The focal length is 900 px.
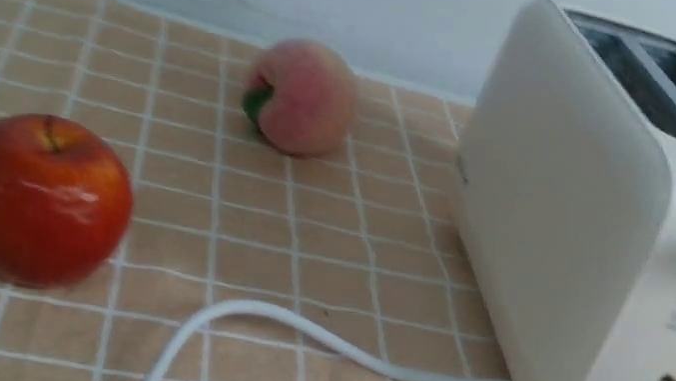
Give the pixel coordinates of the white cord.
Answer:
(241, 308)

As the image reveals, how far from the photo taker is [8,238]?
38.8 centimetres

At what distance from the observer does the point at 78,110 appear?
546 mm

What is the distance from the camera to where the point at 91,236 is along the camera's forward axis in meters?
0.398

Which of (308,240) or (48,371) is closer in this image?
(48,371)

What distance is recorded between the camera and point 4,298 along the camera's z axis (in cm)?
40.7

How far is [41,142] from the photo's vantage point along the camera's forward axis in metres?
0.395

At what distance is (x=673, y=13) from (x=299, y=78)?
0.383m

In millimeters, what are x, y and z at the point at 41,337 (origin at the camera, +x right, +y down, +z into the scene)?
(-130, 65, 397)

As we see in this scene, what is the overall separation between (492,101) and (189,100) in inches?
8.23

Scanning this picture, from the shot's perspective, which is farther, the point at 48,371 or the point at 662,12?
the point at 662,12

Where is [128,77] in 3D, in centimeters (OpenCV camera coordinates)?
(-13.8, -7.4, 60.1)

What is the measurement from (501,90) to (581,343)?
0.159m

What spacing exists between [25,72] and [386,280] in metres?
0.255

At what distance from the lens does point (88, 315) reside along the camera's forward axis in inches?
16.44

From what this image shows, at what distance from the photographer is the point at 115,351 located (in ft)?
1.330

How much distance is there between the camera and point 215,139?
58.0 cm
